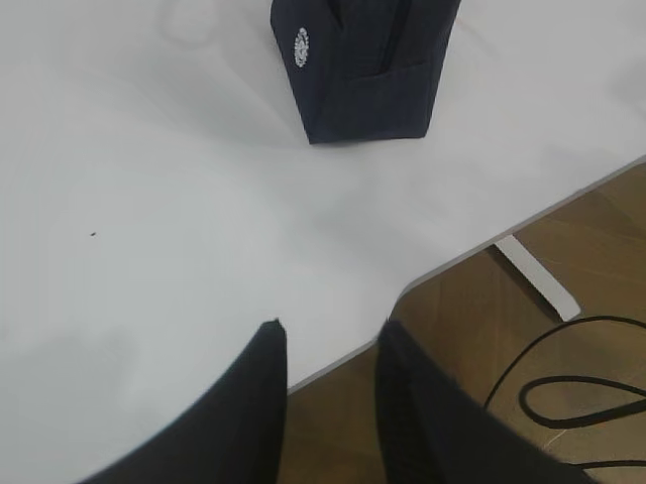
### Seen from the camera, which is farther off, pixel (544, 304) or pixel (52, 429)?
pixel (544, 304)

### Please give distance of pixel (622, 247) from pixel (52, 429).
130.8cm

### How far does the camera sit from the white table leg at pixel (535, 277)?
113.9cm

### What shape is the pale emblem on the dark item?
Oval

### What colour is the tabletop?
The tabletop is white.

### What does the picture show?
A dark fabric item with a pale emblem sits on a white table above a brown floor with a black cable, with dark gripper fingers in the foreground.

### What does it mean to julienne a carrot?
Cut it into thin strips

